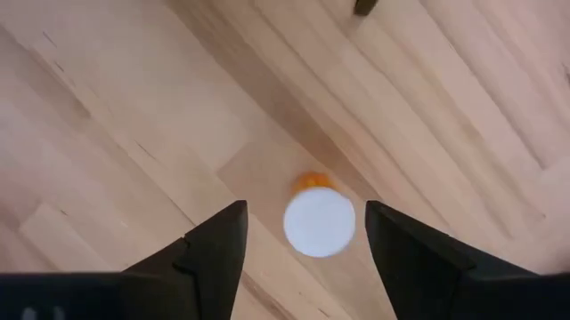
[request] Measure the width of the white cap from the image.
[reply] 1.7 inches
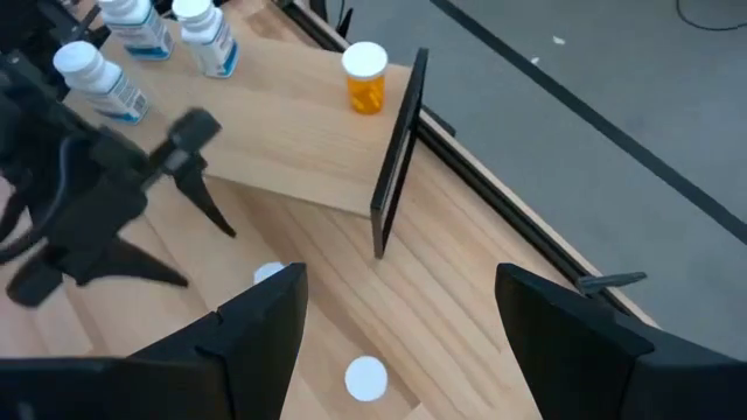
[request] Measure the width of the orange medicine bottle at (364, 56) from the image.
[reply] 1.5 inches
